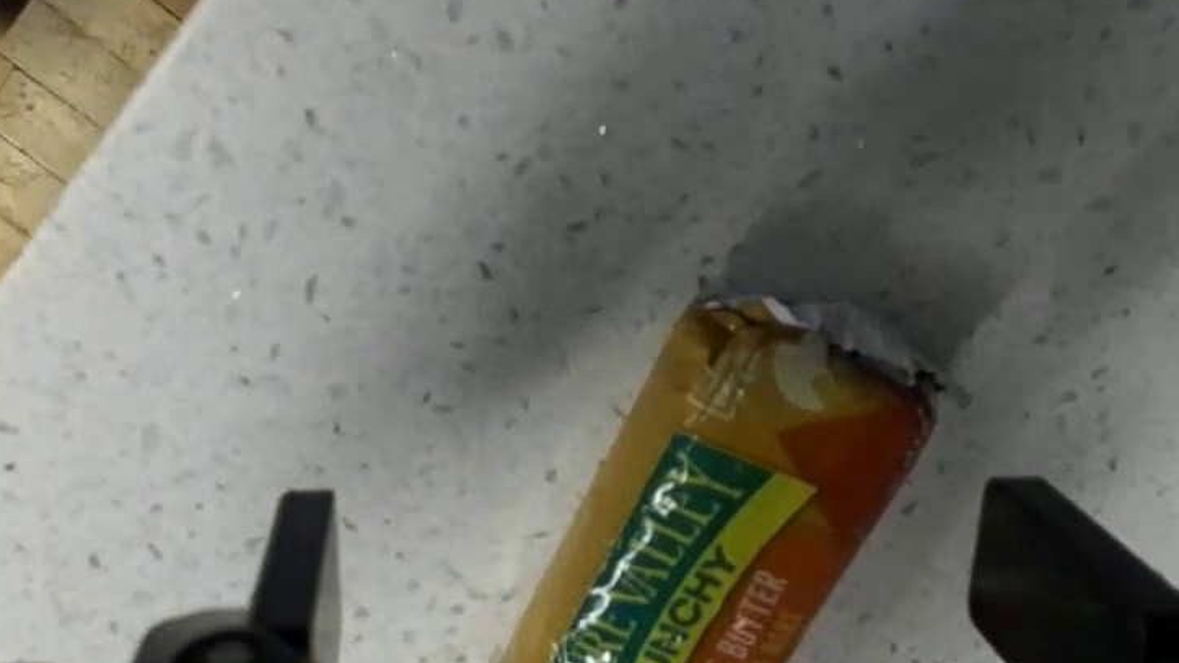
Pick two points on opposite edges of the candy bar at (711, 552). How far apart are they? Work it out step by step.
Physical size ~ 4.1 cm
Edge pixels: (593, 484), (816, 612)
Size in pixels = sqrt((816 - 593)**2 + (612 - 484)**2) = 257 px
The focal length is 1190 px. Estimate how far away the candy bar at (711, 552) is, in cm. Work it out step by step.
Distance = focal length * physical size / size in pixels = 1190 * 4.1 / 257 = 19.0 cm
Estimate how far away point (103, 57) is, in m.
0.997
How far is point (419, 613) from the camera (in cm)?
22.0
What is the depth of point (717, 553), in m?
0.190
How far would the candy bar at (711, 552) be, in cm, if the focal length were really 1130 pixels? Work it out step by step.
Distance = focal length * physical size / size in pixels = 1130 * 4.1 / 257 = 18.0 cm
